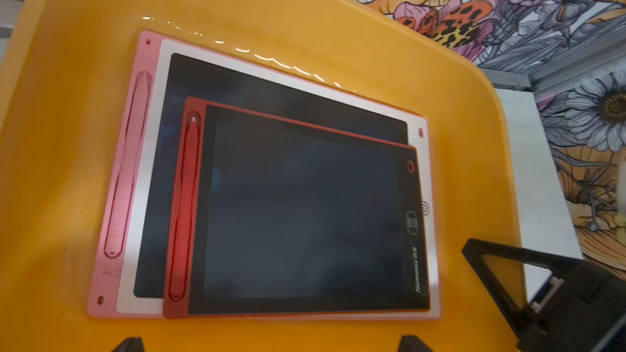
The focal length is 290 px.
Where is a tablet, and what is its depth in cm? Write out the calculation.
Position in the image: (296, 229)
Edges: (291, 120), (296, 313)
Size in pixels = sqrt((296 - 291)**2 + (313 - 120)**2) = 193 px
Real size ~ 14.4 cm
Distance from the camera = focal length * real size / size in pixels = 290 * 14.4 / 193 = 21.6 cm
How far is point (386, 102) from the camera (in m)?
0.289
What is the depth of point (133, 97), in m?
0.198
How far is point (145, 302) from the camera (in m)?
0.179
